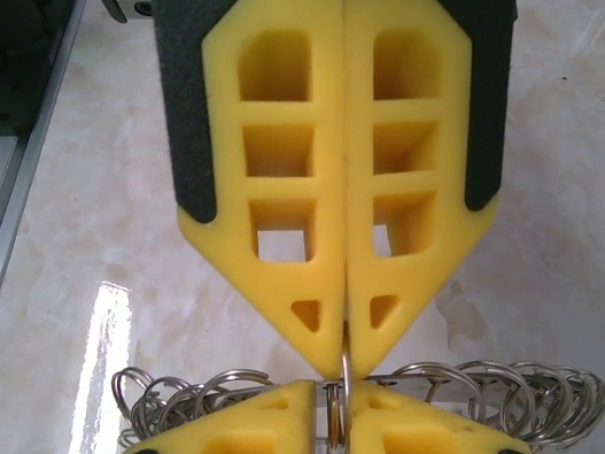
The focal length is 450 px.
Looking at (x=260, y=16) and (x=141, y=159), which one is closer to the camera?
(x=260, y=16)

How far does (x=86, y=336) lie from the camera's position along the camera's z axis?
10.42 inches

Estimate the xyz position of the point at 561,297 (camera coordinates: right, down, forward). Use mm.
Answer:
(169, 46, 282)

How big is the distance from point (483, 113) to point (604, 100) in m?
0.406

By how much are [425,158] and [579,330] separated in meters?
0.259

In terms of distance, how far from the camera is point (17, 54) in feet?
1.221

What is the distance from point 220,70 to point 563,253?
0.305 m

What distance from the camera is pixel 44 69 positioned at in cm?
37.3

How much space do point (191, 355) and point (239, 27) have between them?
0.226 meters

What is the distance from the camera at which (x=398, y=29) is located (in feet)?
0.219

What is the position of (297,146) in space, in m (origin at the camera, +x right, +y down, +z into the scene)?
(-0.001, -0.013, 0.075)

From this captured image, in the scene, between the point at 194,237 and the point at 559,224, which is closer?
the point at 194,237

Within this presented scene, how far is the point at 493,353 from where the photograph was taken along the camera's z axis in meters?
0.263

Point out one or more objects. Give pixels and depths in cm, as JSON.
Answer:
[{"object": "glossy worktop", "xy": [105, 308], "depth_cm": 27.4}]

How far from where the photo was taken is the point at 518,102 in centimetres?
37.8

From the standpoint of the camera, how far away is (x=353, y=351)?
76 millimetres

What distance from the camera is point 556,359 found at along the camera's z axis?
0.261 metres

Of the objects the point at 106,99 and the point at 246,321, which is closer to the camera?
the point at 246,321
